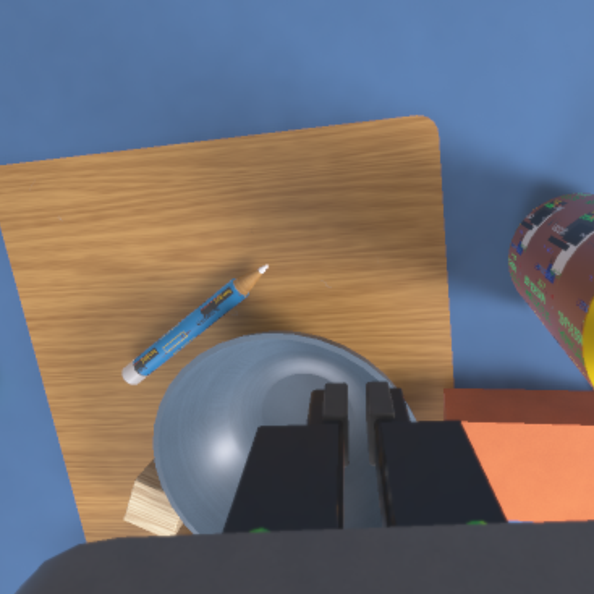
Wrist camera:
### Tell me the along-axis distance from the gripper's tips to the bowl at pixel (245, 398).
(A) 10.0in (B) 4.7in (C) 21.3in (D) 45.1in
B

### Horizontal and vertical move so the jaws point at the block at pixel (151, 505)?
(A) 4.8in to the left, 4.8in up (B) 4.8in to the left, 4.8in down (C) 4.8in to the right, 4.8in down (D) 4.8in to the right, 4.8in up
B

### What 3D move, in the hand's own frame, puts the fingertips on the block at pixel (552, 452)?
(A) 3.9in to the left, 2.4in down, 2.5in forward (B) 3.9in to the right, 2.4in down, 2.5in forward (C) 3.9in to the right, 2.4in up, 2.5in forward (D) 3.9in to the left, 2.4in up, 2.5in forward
B

